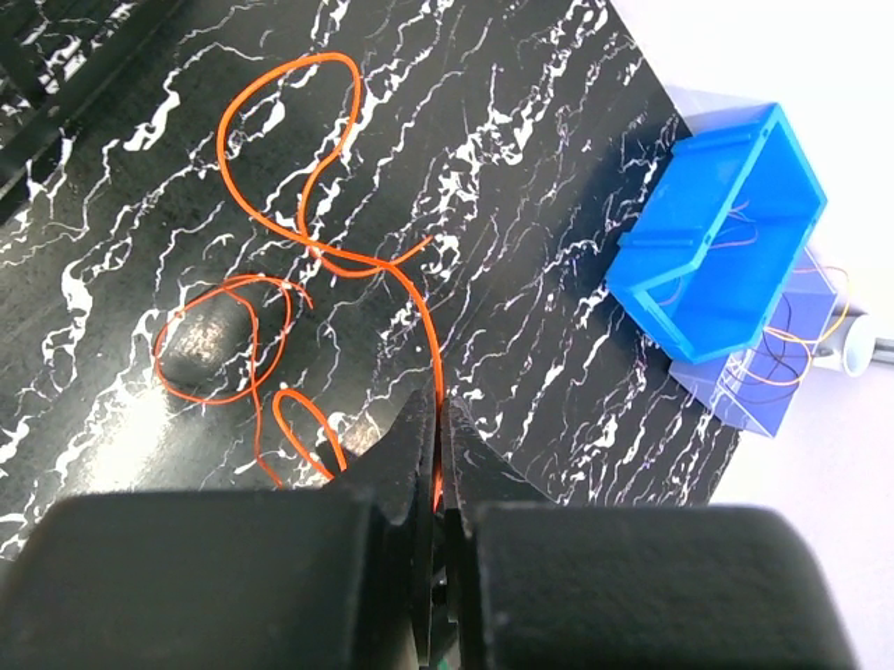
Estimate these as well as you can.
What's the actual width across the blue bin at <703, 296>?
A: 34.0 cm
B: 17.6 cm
B
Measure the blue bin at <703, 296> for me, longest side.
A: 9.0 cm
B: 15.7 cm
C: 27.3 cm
C
